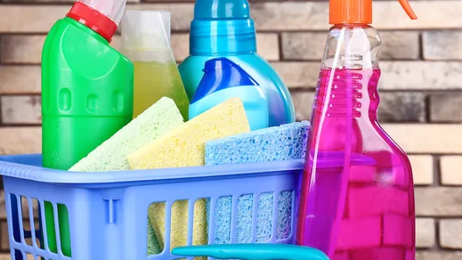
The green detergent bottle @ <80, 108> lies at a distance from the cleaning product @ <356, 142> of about 0.214 m.
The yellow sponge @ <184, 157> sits 0.978 m from the camera.
